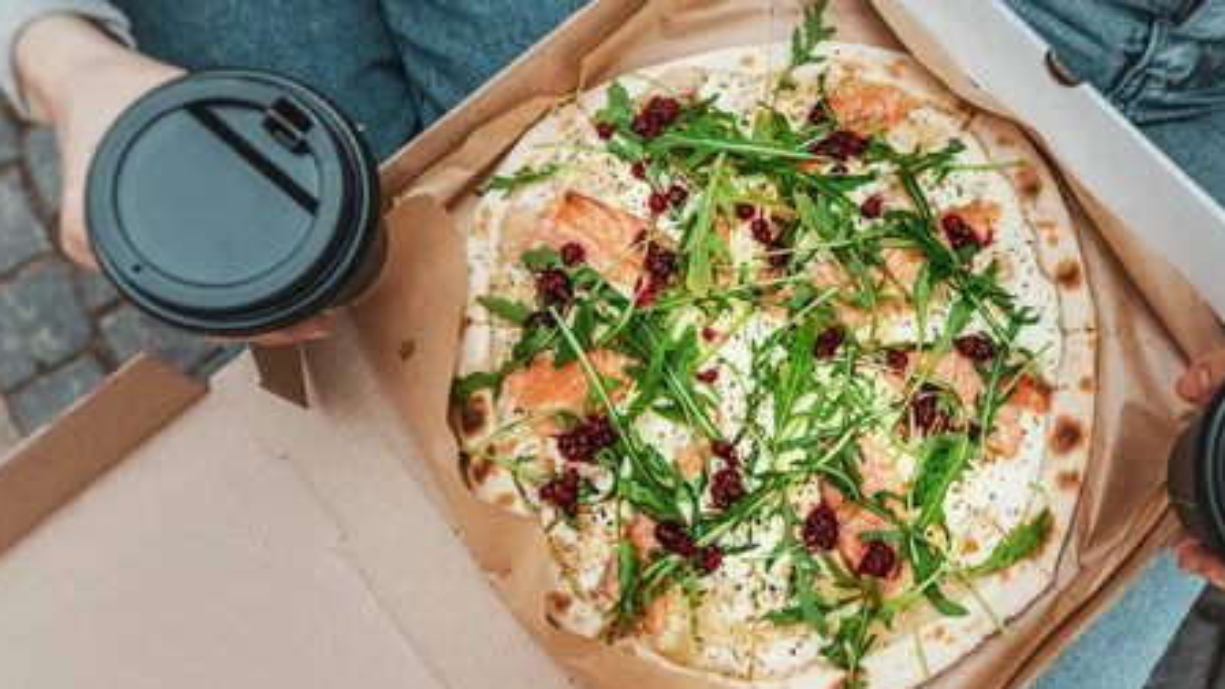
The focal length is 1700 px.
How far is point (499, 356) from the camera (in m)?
0.69
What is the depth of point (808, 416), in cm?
66.9
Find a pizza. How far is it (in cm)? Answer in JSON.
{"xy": [780, 367], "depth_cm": 67.6}
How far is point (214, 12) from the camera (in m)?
0.72
